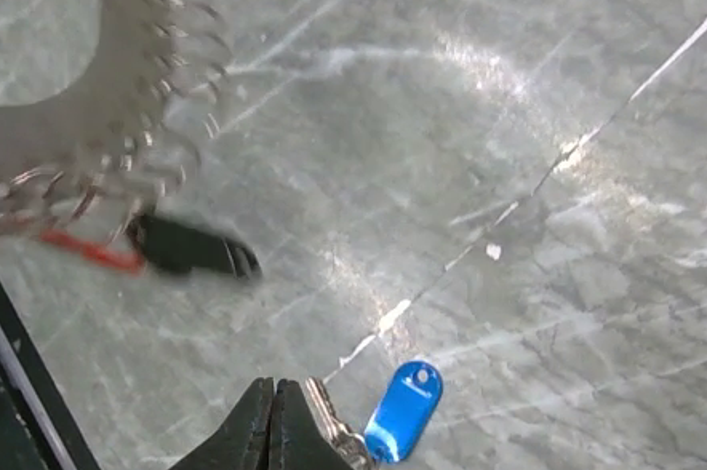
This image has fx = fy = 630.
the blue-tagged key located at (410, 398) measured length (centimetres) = 5
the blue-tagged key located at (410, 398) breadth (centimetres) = 2
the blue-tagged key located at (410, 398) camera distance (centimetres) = 28
